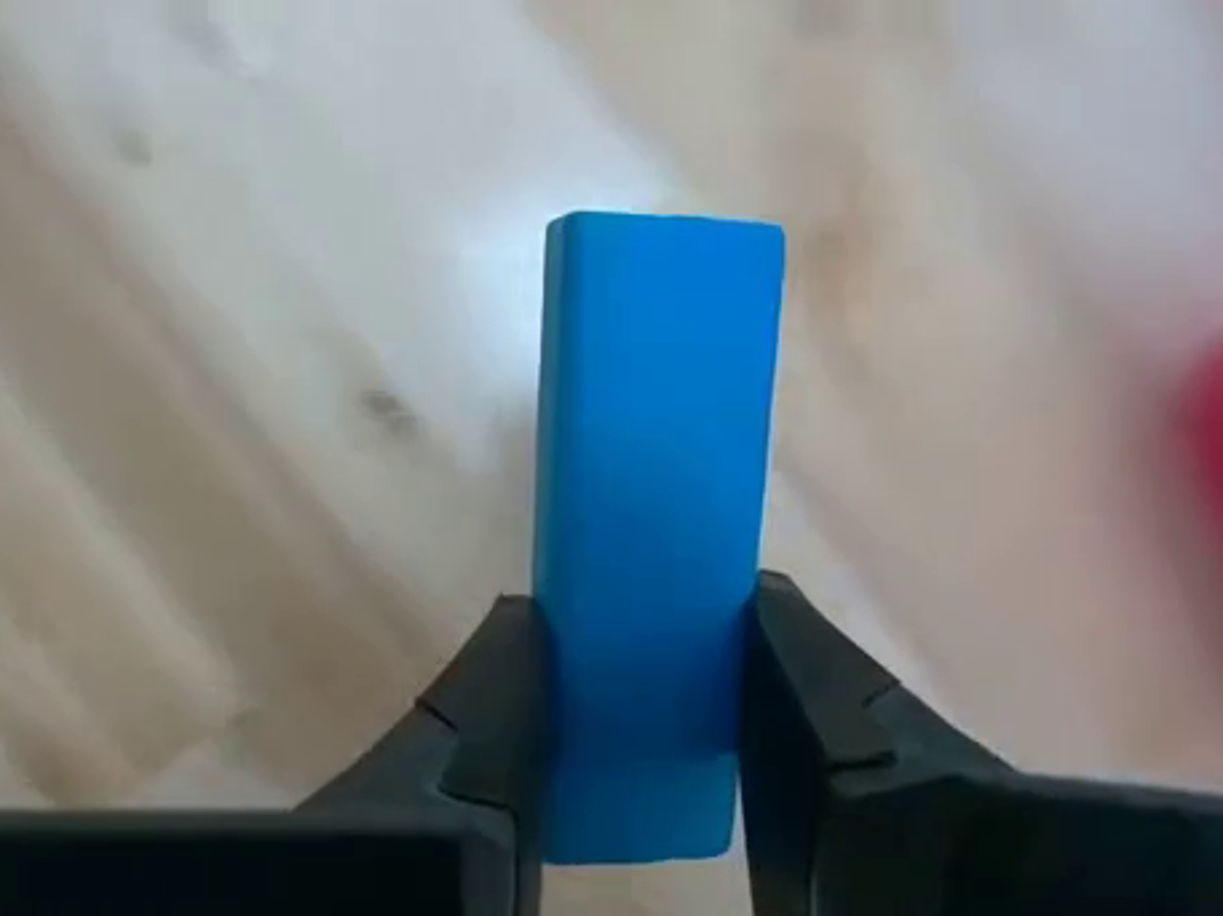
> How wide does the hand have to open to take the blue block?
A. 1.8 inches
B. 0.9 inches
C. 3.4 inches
B
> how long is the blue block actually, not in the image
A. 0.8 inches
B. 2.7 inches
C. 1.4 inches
B
